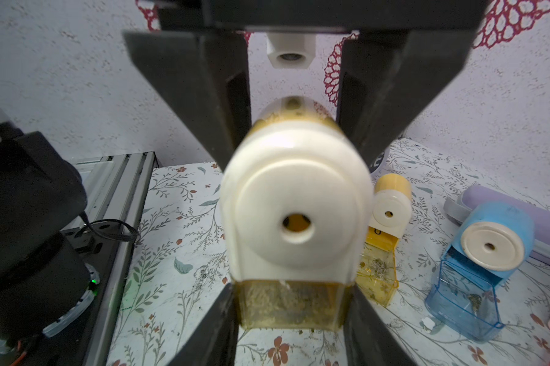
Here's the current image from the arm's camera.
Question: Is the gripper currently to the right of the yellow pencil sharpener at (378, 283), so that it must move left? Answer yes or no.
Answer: No.

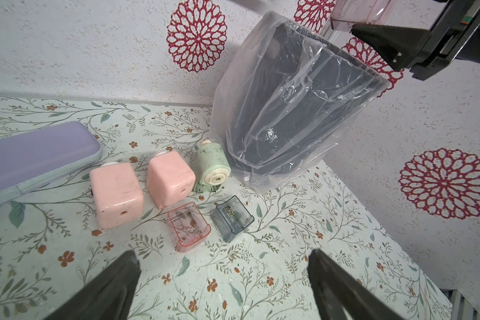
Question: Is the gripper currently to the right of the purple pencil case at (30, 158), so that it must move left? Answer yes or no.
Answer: Yes.

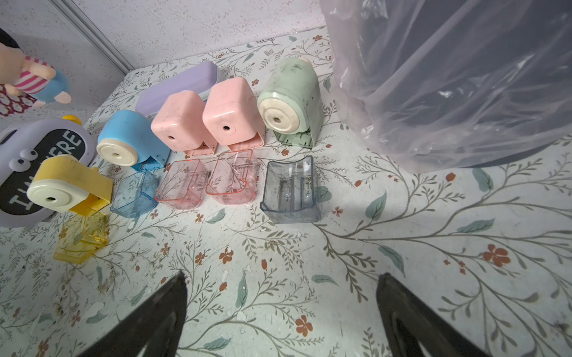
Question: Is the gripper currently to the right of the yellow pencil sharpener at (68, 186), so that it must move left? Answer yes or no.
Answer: Yes.

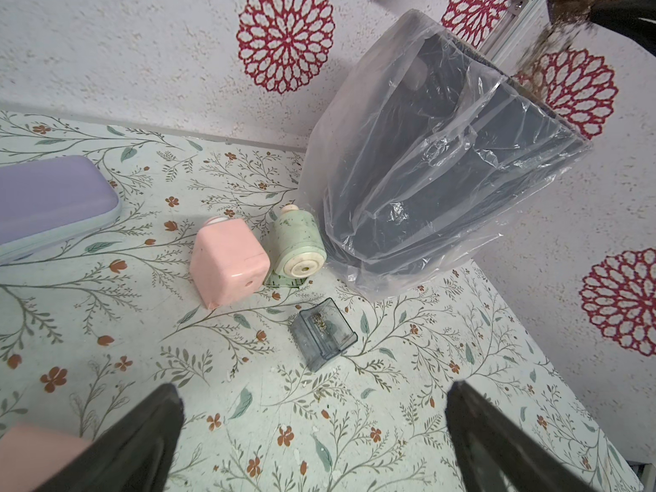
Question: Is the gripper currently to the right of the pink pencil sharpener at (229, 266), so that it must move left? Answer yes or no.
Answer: Yes.

